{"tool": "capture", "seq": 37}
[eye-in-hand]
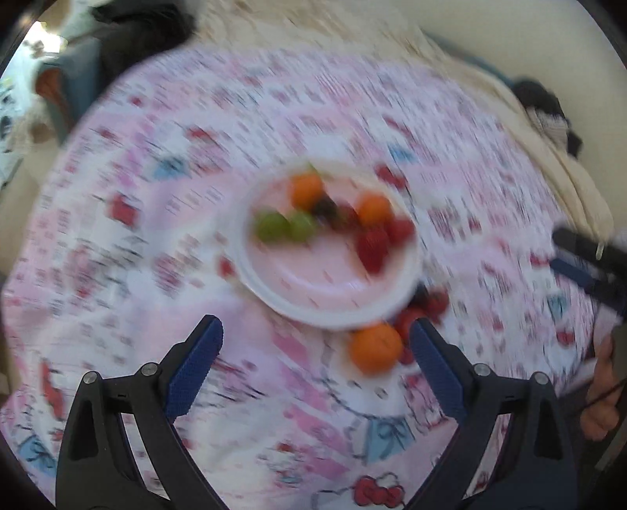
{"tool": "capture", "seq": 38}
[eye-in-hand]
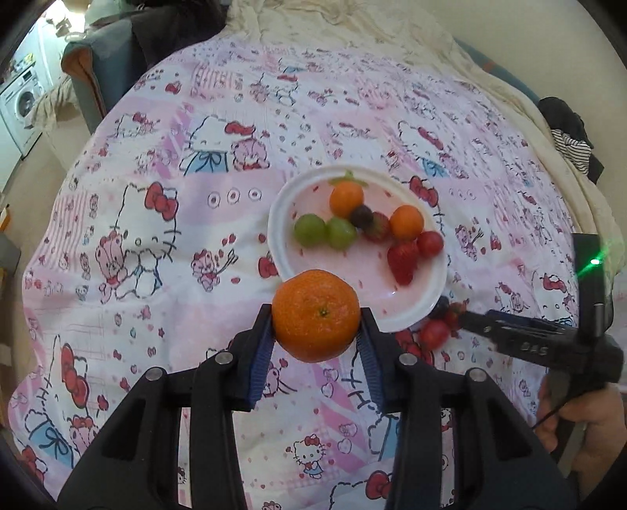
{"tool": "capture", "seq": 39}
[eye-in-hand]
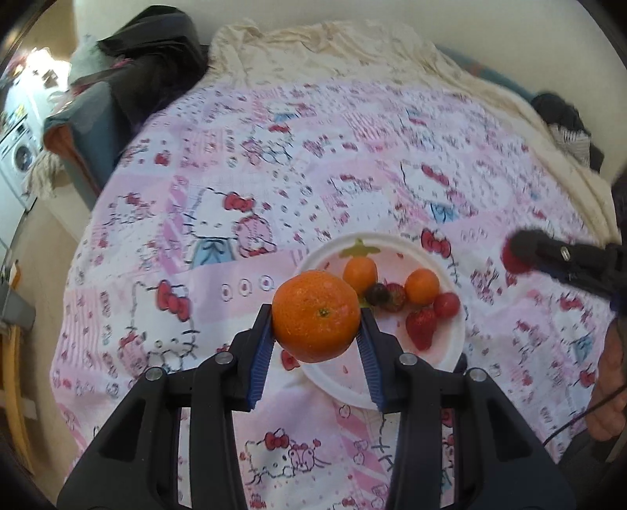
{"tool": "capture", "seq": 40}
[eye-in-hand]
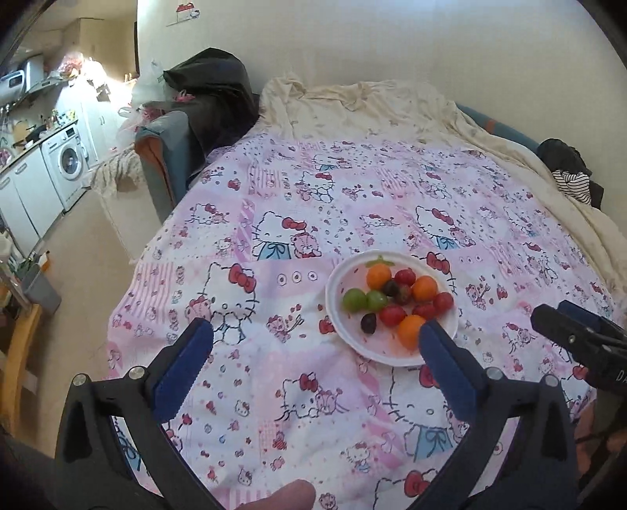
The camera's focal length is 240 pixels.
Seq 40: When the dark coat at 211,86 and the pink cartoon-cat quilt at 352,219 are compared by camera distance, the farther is the dark coat.
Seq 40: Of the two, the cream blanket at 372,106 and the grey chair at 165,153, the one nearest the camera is the grey chair.
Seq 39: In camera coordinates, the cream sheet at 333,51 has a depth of 0.887 m.
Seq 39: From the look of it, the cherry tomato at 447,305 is 0.225 m from the camera.
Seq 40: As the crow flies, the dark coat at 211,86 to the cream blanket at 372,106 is 0.886 m.
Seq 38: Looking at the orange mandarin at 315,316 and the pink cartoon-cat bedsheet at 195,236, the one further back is the pink cartoon-cat bedsheet.
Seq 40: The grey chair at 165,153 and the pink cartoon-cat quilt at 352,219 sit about 0.408 m from each other.
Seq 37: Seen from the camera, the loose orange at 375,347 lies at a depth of 0.171 m.
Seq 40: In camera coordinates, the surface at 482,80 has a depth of 0.908 m.
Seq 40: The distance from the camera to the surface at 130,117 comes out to 0.573 m.
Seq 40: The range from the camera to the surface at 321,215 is 0.466 m.
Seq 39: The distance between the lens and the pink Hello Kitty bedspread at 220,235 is 0.261 m.
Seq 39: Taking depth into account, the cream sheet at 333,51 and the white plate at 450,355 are 1.289 m apart.
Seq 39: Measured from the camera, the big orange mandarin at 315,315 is 0.095 m away.
